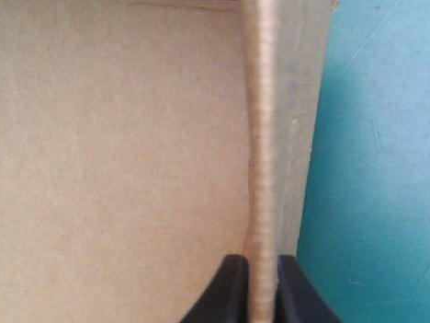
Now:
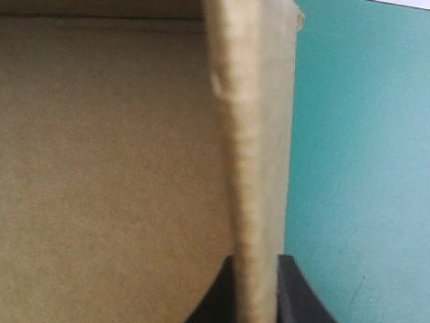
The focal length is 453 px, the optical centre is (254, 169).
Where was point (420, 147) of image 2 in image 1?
out of view
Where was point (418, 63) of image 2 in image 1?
out of view
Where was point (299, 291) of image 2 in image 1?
on the gripper
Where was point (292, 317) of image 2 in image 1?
on the gripper
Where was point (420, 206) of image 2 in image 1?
out of view
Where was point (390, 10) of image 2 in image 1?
out of view
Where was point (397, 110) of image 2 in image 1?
out of view
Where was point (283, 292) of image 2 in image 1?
on the gripper
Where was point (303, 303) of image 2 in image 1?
on the gripper
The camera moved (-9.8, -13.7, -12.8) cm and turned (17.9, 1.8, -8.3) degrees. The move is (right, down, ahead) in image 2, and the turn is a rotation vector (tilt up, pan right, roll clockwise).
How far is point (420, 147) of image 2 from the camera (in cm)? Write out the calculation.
Match in image 1: out of view, so can't triangulate
Depth ≈ 41.6 cm
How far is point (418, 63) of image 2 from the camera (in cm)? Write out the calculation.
Match in image 1: out of view, so can't triangulate
Depth ≈ 45.7 cm
